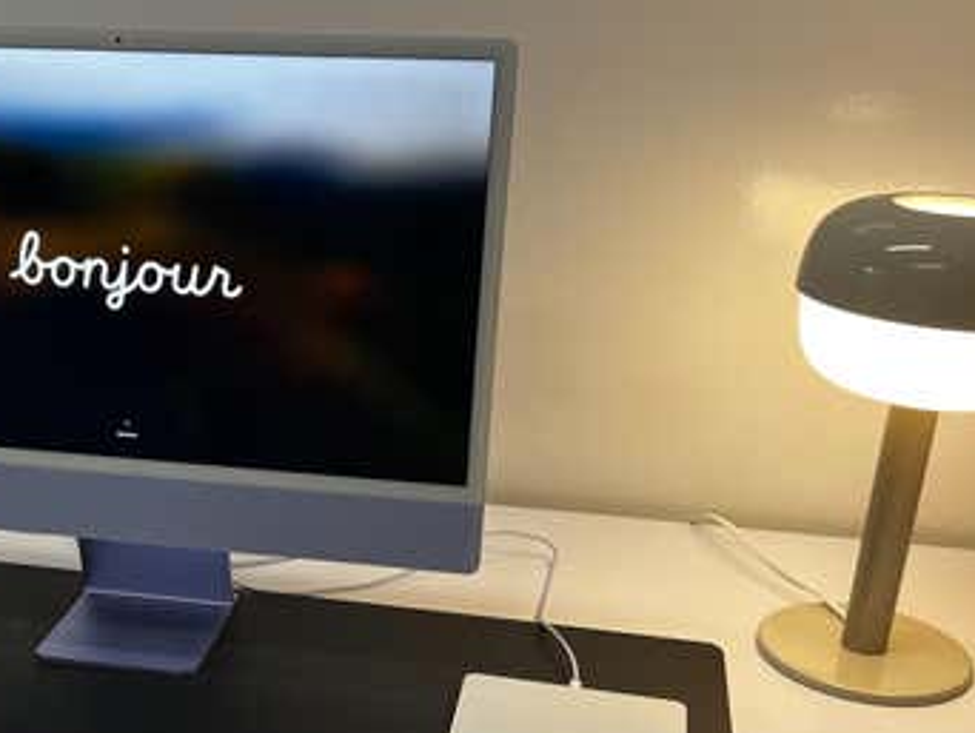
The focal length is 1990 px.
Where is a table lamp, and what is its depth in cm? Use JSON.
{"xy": [919, 360], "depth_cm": 136.1}
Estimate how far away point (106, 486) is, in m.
1.399
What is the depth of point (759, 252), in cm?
166.4
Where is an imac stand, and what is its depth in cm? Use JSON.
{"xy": [143, 608], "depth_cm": 150.4}
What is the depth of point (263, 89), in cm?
128.2
